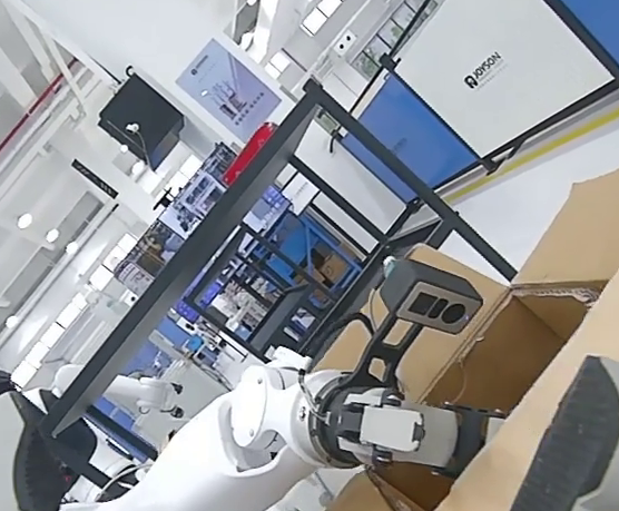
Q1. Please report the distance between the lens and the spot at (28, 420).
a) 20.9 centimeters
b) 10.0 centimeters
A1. b

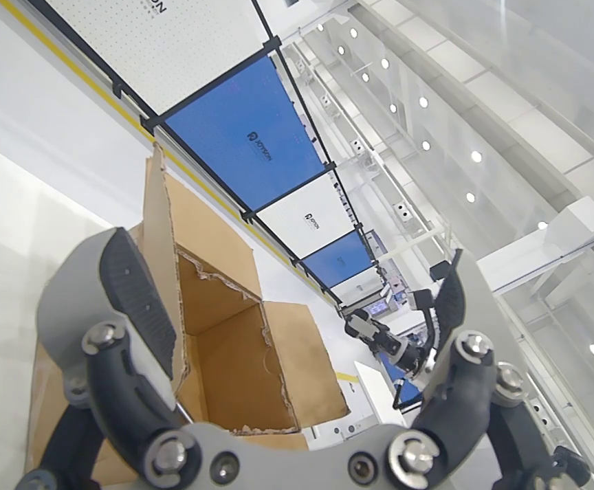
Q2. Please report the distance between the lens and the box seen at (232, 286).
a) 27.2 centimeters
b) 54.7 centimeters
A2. b

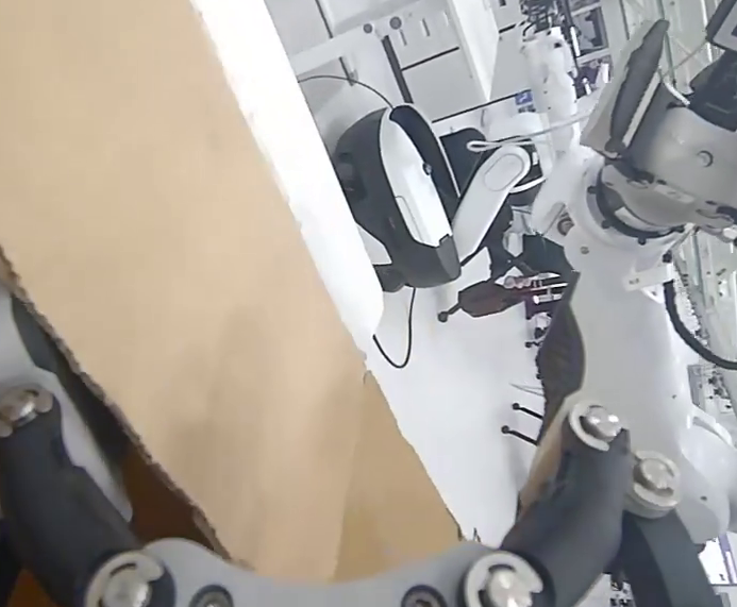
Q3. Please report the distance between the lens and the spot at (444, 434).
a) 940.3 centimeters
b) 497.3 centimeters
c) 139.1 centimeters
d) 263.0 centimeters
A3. d

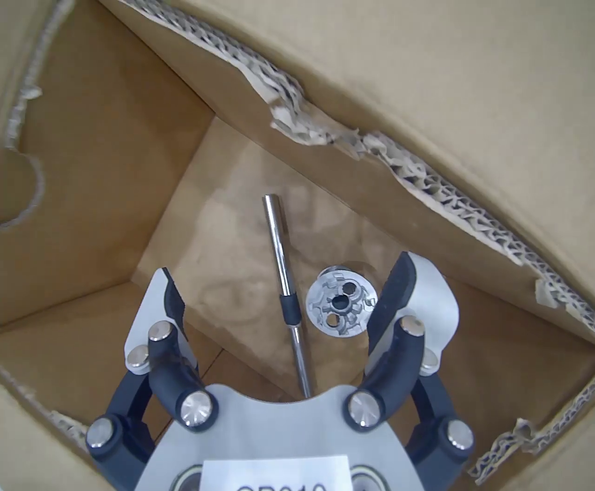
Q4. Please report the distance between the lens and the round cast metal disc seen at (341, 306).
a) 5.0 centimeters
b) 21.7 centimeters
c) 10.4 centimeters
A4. b

